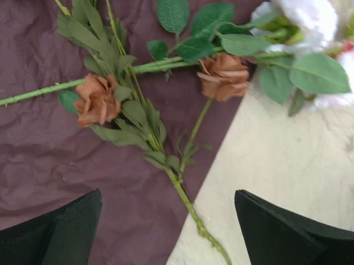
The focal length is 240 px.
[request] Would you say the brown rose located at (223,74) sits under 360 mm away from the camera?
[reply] yes
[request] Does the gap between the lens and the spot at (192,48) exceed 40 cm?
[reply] no
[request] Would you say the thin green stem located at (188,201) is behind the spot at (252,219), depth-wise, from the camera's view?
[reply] yes
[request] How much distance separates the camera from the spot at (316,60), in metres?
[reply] roughly 0.218 m
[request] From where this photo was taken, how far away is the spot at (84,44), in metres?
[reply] roughly 0.208 m
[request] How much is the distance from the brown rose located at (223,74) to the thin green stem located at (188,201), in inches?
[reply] roughly 6.1 in
